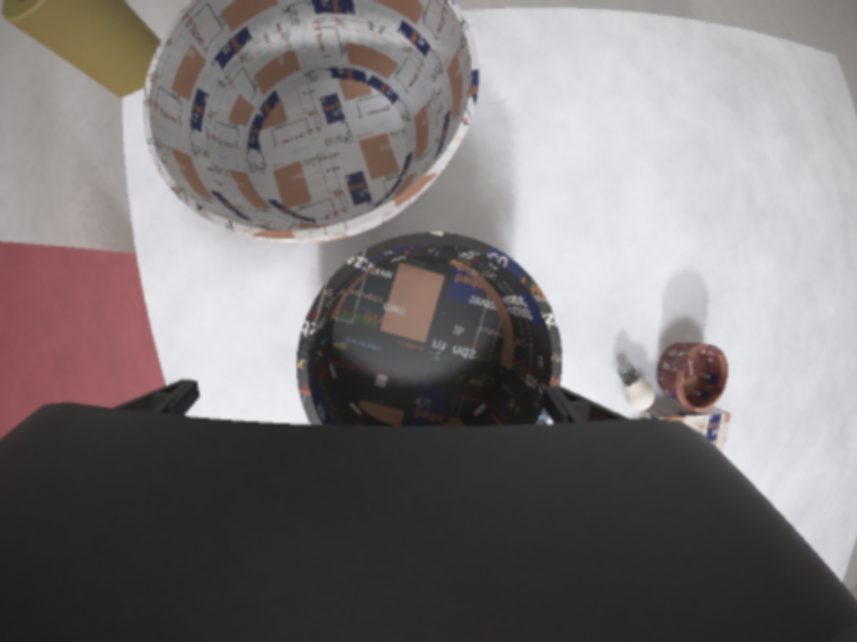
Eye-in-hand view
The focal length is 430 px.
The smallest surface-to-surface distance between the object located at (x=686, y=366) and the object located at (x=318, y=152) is 196 mm.
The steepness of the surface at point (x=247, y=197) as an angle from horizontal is 75°.
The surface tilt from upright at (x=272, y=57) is 14°.
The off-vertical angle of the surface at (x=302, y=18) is 10°.
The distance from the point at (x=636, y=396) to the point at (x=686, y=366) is 39 mm.
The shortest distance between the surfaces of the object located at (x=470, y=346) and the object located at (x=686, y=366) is 111 mm.
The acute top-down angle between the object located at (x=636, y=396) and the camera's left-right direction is 53°.
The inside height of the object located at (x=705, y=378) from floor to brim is 26 mm.
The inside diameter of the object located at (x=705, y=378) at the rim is 42 mm.
